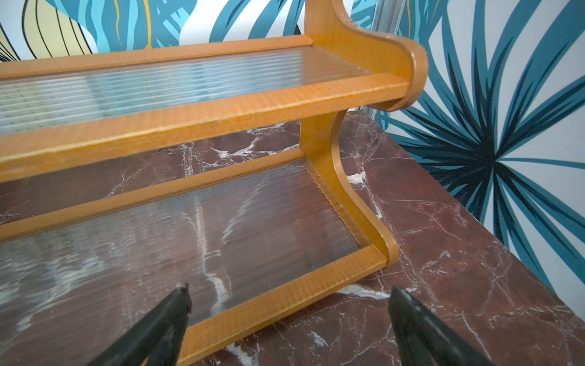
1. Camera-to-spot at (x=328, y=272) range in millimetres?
182
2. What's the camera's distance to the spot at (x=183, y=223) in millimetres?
244
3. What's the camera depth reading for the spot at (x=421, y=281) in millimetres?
200
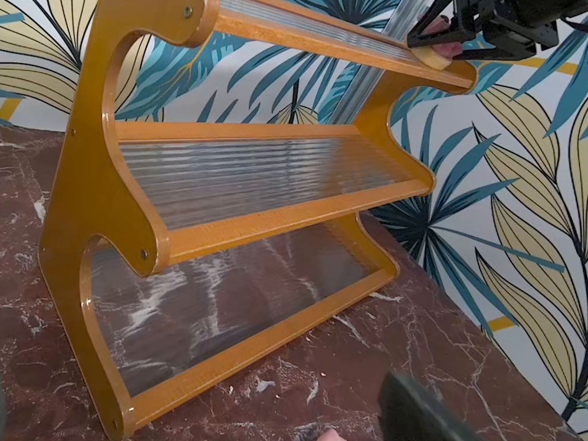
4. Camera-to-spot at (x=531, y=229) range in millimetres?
748
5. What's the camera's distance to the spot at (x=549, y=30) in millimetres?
435
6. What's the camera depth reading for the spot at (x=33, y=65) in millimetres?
452
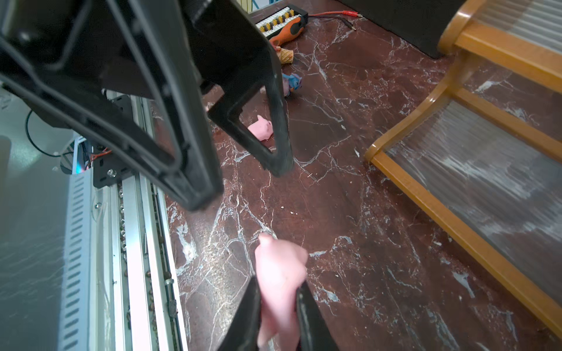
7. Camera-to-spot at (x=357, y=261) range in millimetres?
236
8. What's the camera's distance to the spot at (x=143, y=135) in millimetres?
68
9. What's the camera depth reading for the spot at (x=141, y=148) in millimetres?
64
